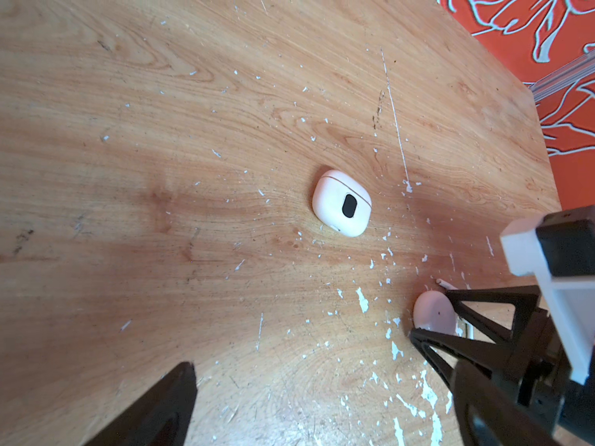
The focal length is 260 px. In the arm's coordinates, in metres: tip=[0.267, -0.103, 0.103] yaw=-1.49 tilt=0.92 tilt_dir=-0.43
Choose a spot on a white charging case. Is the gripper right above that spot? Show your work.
White charging case: at (343, 205)
Going straight down, the gripper lands at: (240, 348)
Offset right in the image ≈ 0.066 m
Offset up in the image ≈ 0.098 m
Image right, in the arm's axes = (cos(yaw), sin(yaw)) = (cos(-1.49), sin(-1.49)) = (0.081, -0.997)
Image up, in the arm's axes = (-sin(yaw), cos(yaw)) = (0.997, 0.081)
Move = offset right * image right + offset up * image up = 0.066 * (0.081, -0.997) + 0.098 * (0.997, 0.081) = (0.103, -0.058) m
Target = tip + move = (0.267, -0.103) + (0.103, -0.058) = (0.370, -0.161) m
Length of the move = sqrt(0.103^2 + (-0.058)^2) = 0.118 m
Lined up (within 0.02 m)? 0.118 >= 0.02, so no
